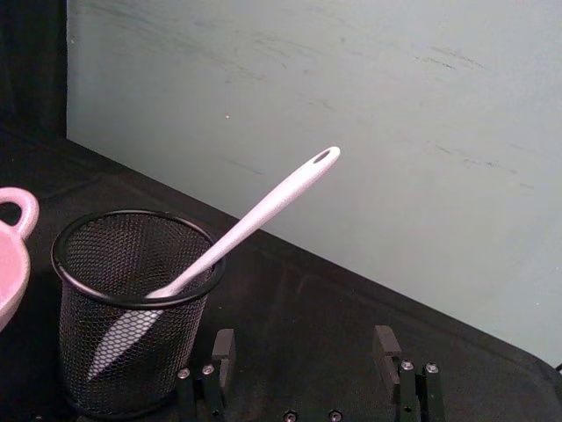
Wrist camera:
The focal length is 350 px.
depth reading for point (121, 114) ... 31.8 inches
closer to viewer point (461, 281) vs point (314, 314) ... Point (314, 314)
point (428, 74) distance from lens ... 23.2 inches
farther object (point (52, 97) | point (86, 201)) ... Point (52, 97)
point (338, 274) camera distance ... 16.4 inches
